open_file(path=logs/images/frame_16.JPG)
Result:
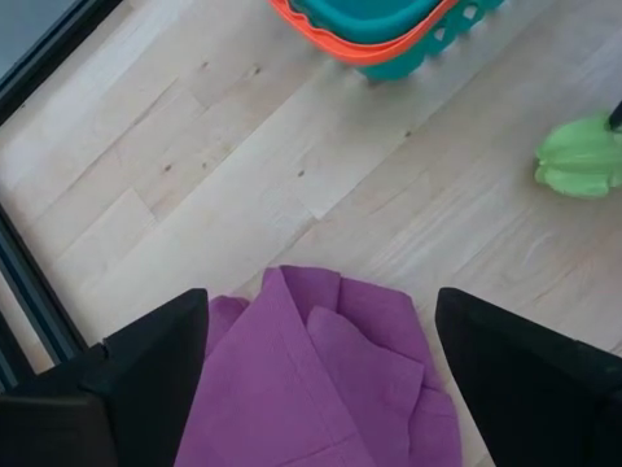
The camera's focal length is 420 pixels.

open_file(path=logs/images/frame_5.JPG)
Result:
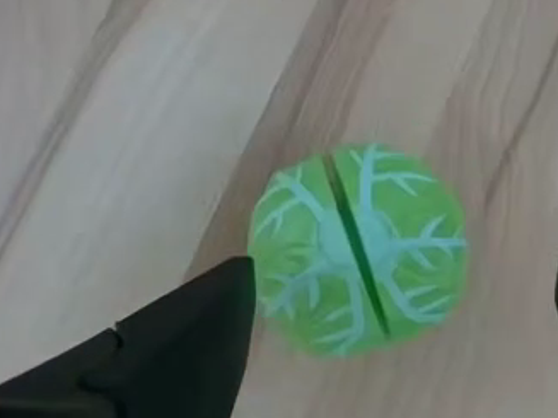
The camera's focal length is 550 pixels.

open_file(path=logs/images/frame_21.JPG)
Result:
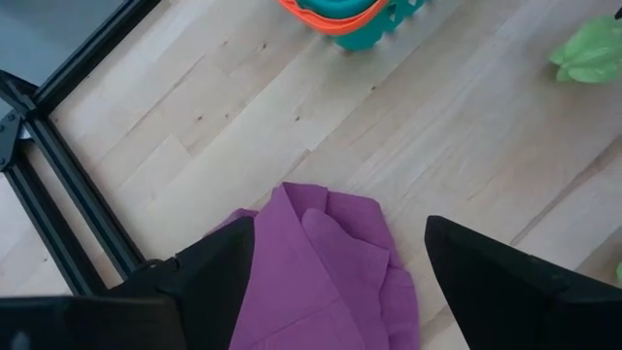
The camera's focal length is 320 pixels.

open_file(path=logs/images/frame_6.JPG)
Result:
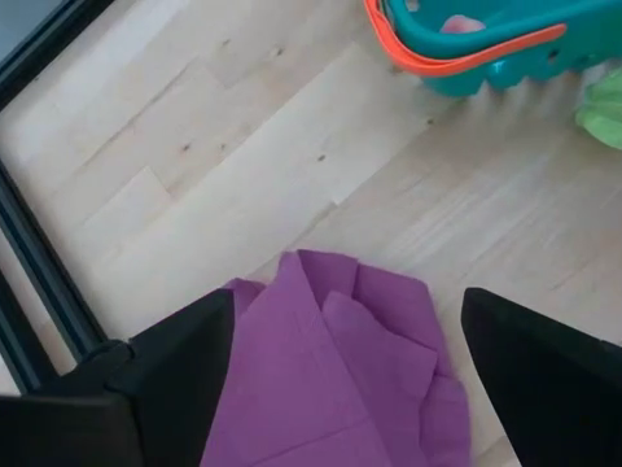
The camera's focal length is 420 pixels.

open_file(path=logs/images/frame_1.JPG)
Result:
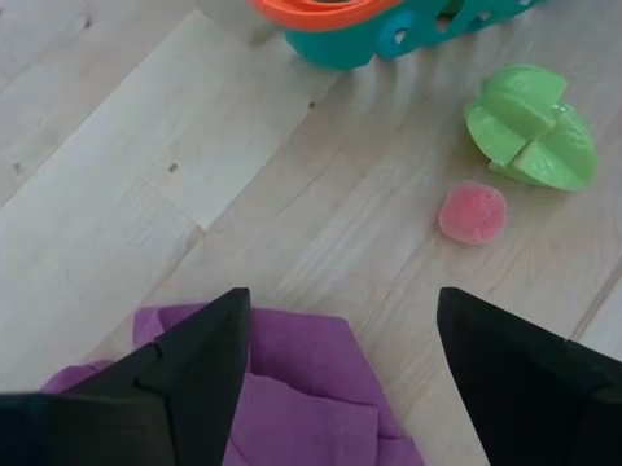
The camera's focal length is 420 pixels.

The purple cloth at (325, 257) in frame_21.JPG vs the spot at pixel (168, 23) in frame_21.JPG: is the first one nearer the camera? Yep
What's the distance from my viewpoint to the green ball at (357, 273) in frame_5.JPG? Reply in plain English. The estimated depth of the green ball at (357, 273) in frame_5.JPG from the camera is 0.114m.
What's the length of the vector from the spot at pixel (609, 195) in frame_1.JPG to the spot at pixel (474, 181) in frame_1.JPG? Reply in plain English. The Euclidean distance from the spot at pixel (609, 195) in frame_1.JPG to the spot at pixel (474, 181) in frame_1.JPG measures 0.079m.
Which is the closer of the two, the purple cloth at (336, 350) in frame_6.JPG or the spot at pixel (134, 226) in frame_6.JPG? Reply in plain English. Weighing the purple cloth at (336, 350) in frame_6.JPG against the spot at pixel (134, 226) in frame_6.JPG for camera distance, the nearer is the purple cloth at (336, 350) in frame_6.JPG.
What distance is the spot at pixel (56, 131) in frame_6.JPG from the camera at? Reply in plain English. The photo places the spot at pixel (56, 131) in frame_6.JPG at a depth of 0.391m.
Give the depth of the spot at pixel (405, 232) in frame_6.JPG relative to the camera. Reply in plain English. The camera is separated from the spot at pixel (405, 232) in frame_6.JPG by 0.299m.
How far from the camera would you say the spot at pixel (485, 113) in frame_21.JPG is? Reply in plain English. Along the camera's viewing axis, the spot at pixel (485, 113) in frame_21.JPG is 0.294m out.
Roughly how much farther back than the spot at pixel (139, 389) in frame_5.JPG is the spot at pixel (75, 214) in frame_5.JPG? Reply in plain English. The depth gap between the spot at pixel (139, 389) in frame_5.JPG and the farther spot at pixel (75, 214) in frame_5.JPG is 0.083m.
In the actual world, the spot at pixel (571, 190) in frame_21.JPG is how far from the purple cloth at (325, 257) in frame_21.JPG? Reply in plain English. Between the spot at pixel (571, 190) in frame_21.JPG and the purple cloth at (325, 257) in frame_21.JPG, the distance is 0.218m.
